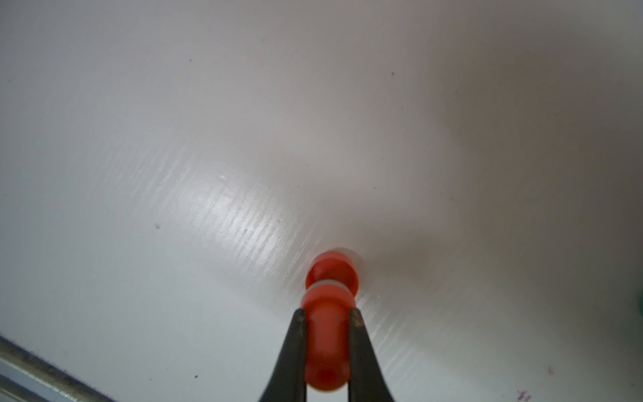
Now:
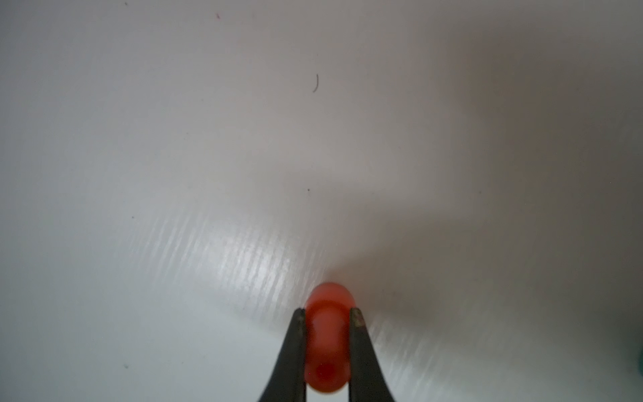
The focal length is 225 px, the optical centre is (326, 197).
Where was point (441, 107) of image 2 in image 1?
[537, 23]
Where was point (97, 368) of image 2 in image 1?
[145, 215]
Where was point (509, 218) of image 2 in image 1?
[568, 147]
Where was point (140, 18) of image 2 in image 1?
out of view
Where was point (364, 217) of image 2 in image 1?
[441, 116]
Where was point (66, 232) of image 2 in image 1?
[133, 63]
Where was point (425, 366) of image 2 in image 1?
[461, 270]
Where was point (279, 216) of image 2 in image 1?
[361, 96]
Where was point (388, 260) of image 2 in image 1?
[452, 164]
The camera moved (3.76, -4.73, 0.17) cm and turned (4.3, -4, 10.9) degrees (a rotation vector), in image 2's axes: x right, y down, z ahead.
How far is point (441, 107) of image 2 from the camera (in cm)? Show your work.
Match in image 1: (537, 23)
Lens distortion: small, but non-square pixels can throw off triangulation
Depth by eye ≈ 10.1 cm
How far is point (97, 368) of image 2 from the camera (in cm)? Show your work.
Match in image 1: (145, 215)
Lens distortion: small, but non-square pixels can throw off triangulation
Depth by eye ≈ 11.3 cm
